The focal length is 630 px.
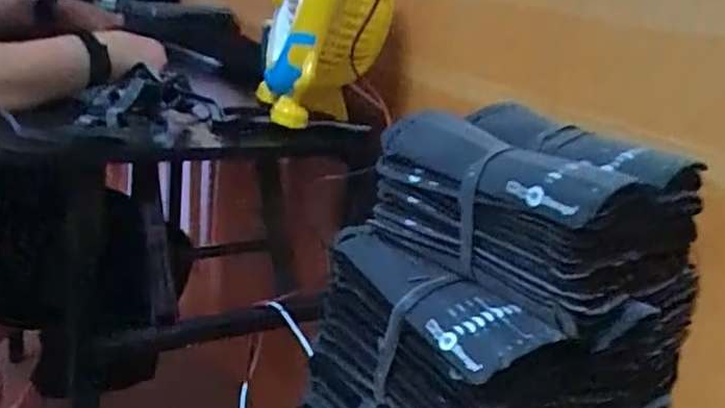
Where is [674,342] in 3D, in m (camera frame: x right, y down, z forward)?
(0.280, 0.125, 0.563)

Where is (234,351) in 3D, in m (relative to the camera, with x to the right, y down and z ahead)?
(-0.176, 0.204, 0.868)

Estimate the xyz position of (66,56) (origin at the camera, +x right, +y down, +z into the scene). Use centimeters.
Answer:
(-32.6, -16.2, 69.2)

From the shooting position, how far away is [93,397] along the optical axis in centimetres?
93.7

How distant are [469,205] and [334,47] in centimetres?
36.2

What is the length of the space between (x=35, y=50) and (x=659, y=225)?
661mm

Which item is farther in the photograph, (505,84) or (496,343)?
(505,84)

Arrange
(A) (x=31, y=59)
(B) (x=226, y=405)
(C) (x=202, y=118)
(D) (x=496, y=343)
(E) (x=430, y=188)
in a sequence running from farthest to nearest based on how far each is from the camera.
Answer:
(B) (x=226, y=405) > (C) (x=202, y=118) > (A) (x=31, y=59) > (E) (x=430, y=188) > (D) (x=496, y=343)

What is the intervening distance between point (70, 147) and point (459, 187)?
0.440m

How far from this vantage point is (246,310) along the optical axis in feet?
2.744

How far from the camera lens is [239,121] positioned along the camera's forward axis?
2.516ft

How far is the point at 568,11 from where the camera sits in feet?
4.013

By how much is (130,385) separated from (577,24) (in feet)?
3.435

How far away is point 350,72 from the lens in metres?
0.844

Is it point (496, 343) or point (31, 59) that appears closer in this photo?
point (496, 343)

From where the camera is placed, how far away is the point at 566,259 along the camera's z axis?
0.417 meters

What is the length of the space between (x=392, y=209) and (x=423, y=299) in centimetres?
9.5

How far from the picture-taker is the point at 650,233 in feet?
1.540

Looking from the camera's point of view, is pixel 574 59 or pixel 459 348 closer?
pixel 459 348

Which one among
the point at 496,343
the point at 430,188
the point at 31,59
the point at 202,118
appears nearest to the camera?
the point at 496,343

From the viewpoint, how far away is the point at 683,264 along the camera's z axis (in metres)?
0.527

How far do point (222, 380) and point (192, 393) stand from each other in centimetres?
6.0

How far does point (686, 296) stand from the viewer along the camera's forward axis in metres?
0.551
